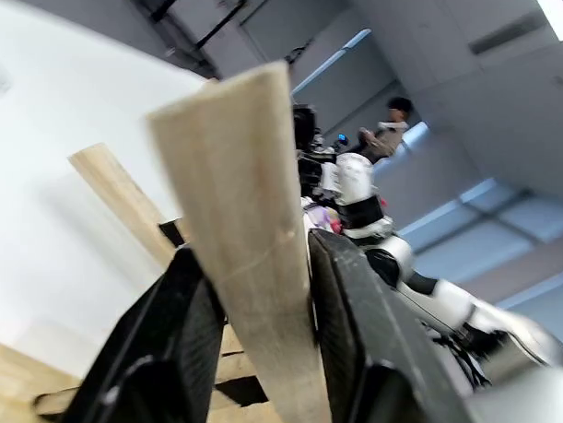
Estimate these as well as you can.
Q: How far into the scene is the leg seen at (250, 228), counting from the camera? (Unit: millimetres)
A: I'd estimate 60 mm.
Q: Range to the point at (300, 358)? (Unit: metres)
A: About 0.085 m.
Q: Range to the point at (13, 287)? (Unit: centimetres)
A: Somewhere near 17.4 cm.
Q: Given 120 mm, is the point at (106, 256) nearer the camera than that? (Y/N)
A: N.
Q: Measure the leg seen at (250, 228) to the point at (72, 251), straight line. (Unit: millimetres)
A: Straight line: 232 mm.
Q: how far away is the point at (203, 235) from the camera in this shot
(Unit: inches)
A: Roughly 2.4 in.
